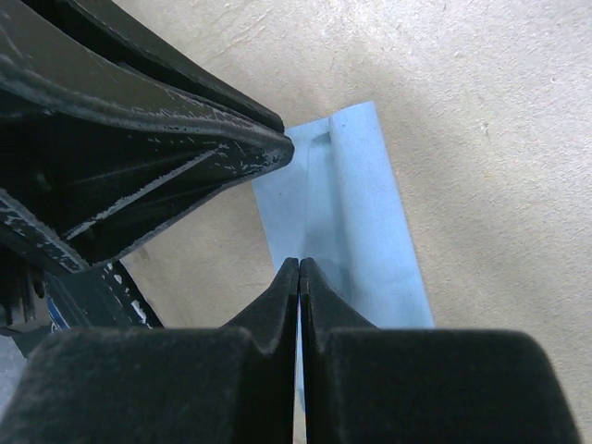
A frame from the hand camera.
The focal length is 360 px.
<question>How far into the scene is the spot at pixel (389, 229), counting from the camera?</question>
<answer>about 0.140m</answer>
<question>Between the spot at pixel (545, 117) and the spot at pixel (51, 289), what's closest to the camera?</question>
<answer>the spot at pixel (545, 117)</answer>
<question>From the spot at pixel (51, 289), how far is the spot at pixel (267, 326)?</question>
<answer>about 0.210m</answer>
